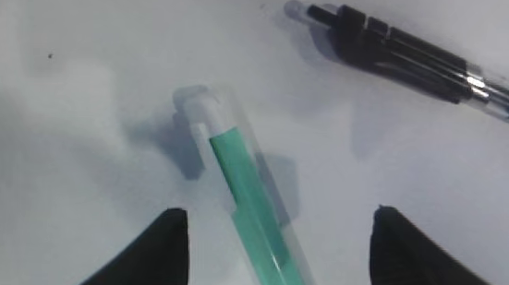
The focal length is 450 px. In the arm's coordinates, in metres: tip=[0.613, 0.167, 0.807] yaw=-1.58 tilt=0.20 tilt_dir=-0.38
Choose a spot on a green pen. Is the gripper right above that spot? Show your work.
Green pen: at (255, 219)
Spot straight below the gripper: (273, 209)
Gap right in the image ≈ -0.006 m
Gap up in the image ≈ -0.002 m
Image right, in the arm's axes = (cos(yaw), sin(yaw)) = (cos(-1.58), sin(-1.58)) = (-0.009, -1.000)
Image up, in the arm's axes = (-sin(yaw), cos(yaw)) = (1.000, -0.009)
Move = gap right × image right + gap up × image up = -0.006 × (-0.009, -1.000) + (-0.002) × (1.000, -0.009) = (-0.002, 0.006) m
New position = tip + move = (0.613, 0.167) + (-0.002, 0.006) = (0.611, 0.173) m
Distance to move = √((-0.002)² + 0.006²) = 0.006 m
Lined up (within 0.02 m)? 0.006 < 0.02, so yes
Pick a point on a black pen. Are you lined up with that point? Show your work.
Black pen: at (366, 43)
Spot straight below the gripper: (273, 209)
Gap right in the image ≈ 0.028 m
Gap up in the image ≈ 0.052 m
Image right, in the arm's axes = (cos(yaw), sin(yaw)) = (cos(-1.58), sin(-1.58)) = (-0.009, -1.000)
Image up, in the arm's axes = (-sin(yaw), cos(yaw)) = (1.000, -0.009)
Move = gap right × image right + gap up × image up = 0.028 × (-0.009, -1.000) + 0.052 × (1.000, -0.009) = (0.052, -0.028) m
New position = tip + move = (0.613, 0.167) + (0.052, -0.028) = (0.665, 0.139) m
Distance to move = √(0.052² + (-0.028)²) = 0.059 m
Lined up (within 0.02 m)? 0.059 ≥ 0.02, so no
